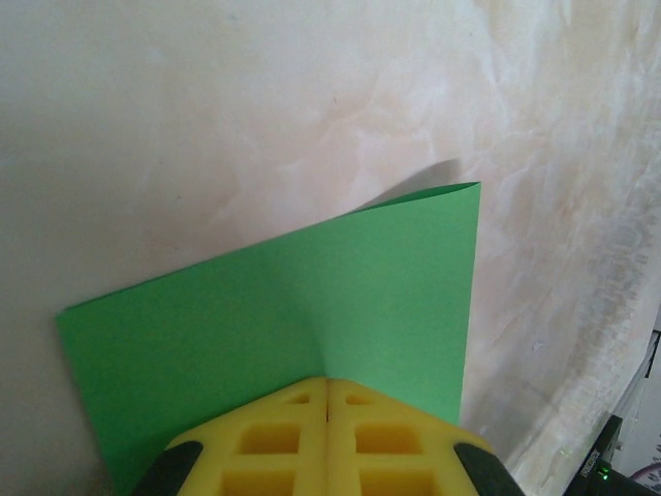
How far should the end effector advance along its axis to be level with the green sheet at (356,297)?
9mm.
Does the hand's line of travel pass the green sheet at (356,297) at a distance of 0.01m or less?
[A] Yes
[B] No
B
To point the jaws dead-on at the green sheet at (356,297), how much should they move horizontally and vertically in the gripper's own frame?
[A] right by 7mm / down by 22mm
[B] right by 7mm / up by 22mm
B
